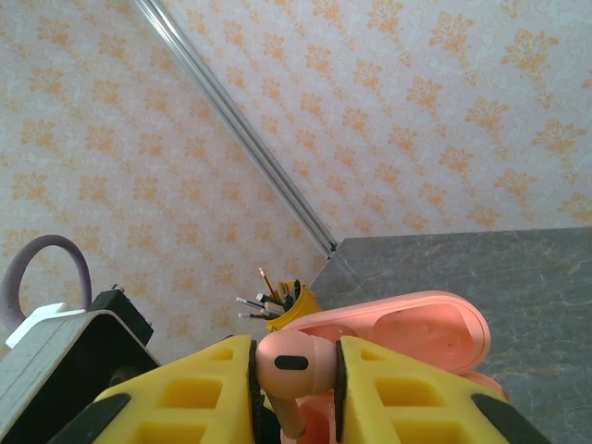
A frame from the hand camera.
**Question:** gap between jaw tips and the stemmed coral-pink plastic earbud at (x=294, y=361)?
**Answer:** Approximately 0.014 meters

